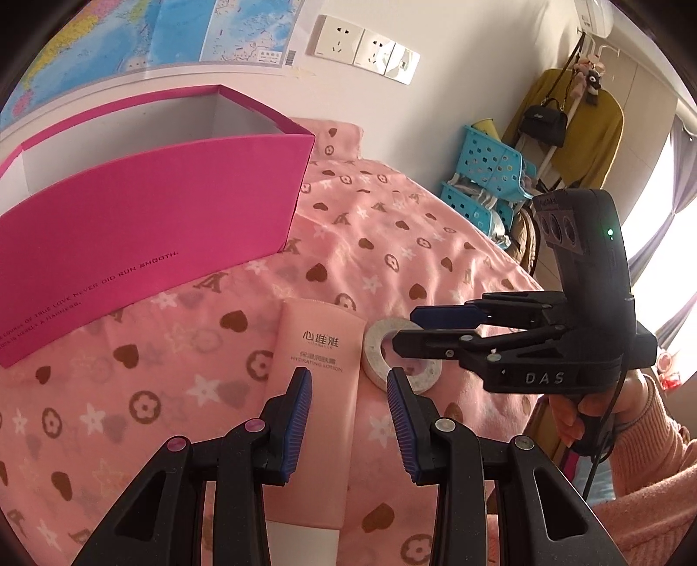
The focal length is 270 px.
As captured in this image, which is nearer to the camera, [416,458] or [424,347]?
[416,458]

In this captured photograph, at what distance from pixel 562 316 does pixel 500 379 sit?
0.065 metres

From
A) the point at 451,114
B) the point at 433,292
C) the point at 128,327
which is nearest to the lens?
the point at 128,327

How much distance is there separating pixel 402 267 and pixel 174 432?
0.745 ft

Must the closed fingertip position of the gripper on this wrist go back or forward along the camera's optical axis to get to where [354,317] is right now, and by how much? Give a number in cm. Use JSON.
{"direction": "forward", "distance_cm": 5.7}

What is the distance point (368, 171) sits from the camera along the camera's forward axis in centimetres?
41.0

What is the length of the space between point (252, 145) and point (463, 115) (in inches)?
30.67

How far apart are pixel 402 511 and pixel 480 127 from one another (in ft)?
2.953

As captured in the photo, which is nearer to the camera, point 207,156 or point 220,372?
point 207,156

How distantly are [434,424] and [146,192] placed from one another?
16.8 cm

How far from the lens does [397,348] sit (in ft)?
0.530

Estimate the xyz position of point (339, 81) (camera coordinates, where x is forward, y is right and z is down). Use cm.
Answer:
(35.5, -1.8, -39.6)

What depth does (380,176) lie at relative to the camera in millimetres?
397

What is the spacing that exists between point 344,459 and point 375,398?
0.051 metres

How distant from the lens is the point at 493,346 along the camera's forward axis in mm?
124

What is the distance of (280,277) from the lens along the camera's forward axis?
202 millimetres

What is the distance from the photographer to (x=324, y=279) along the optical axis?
0.212 meters

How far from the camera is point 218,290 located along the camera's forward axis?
17.8cm

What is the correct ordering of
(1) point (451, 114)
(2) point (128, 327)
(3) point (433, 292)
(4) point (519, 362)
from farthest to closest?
(1) point (451, 114), (3) point (433, 292), (2) point (128, 327), (4) point (519, 362)

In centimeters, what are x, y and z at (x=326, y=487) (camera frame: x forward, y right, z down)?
(9.9, -1.0, 8.1)

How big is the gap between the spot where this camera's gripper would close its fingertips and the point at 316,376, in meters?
0.019

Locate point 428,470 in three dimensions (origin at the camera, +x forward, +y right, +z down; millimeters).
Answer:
(61, 21, 45)

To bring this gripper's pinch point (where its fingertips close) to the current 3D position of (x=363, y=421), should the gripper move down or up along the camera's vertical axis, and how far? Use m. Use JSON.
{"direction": "down", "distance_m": 0.033}

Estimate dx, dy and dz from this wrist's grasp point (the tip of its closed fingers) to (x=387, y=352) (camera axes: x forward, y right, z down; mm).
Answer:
(50, 26, -2)

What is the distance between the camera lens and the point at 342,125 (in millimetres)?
417

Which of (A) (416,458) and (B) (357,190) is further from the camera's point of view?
(B) (357,190)

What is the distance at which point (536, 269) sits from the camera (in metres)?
1.272
